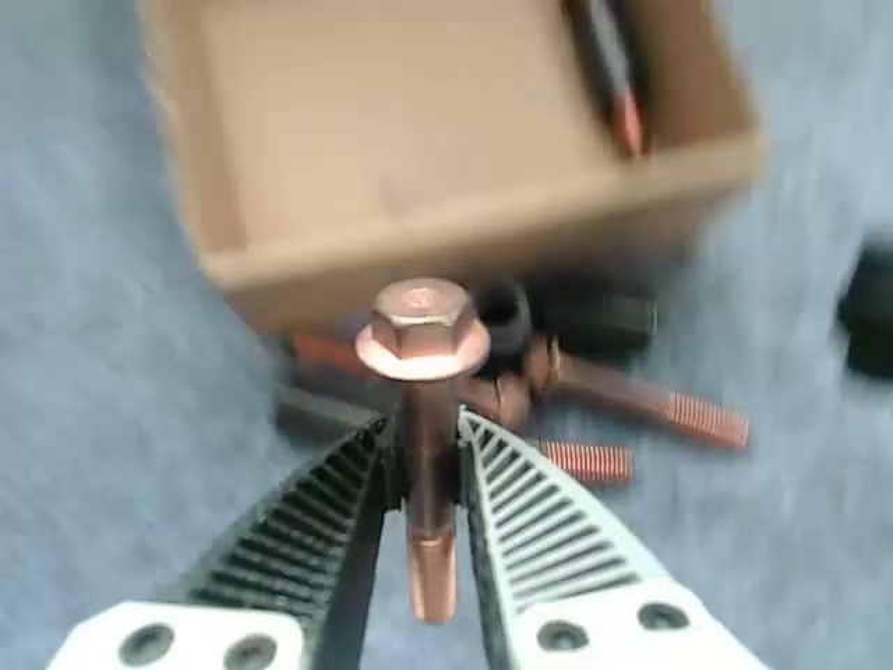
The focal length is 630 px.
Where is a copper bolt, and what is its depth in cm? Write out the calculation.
Position in the image: (553, 370)
Edge pixels: (525, 362), (746, 425)
Span in the image = sqrt((746 - 525)**2 + (425 - 362)**2) = 230 px
Physical span ~ 7.5 cm
Depth = focal length * physical span / span in the image = 630 * 7.5 / 230 = 20.5 cm
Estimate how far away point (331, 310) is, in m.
0.193
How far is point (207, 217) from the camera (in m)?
0.170
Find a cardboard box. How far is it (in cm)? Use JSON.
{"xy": [364, 145], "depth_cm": 21.7}
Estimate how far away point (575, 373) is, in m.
0.193
